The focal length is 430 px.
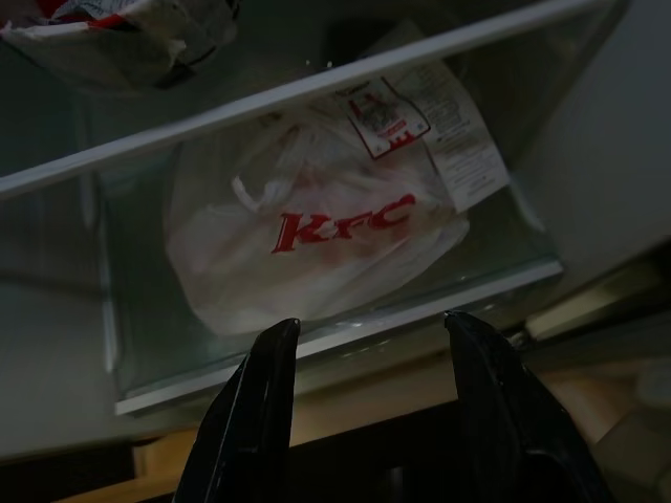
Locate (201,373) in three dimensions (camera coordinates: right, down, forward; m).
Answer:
(-0.109, 0.102, 0.343)

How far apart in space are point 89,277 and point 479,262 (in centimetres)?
32.8

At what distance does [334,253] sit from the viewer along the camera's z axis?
29.7 cm

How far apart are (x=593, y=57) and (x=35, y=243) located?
1.250 ft

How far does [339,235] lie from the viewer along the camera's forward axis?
28.3 cm

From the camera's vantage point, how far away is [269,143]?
26.9 centimetres

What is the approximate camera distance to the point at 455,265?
13.64 inches

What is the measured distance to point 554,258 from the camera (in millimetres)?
333

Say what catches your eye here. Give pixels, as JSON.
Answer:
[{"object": "glass fridge shelf", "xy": [344, 337]}]

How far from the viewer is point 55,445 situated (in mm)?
277

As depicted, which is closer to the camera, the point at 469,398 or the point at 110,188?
the point at 469,398

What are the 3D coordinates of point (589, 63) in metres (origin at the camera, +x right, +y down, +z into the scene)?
(0.142, -0.104, 0.235)

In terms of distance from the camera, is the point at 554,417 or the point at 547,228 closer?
the point at 554,417

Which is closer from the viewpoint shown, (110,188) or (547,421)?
(547,421)

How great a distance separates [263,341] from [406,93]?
0.227m

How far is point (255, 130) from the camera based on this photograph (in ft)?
0.891

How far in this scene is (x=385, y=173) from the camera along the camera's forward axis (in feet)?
0.891

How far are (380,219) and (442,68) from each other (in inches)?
4.42
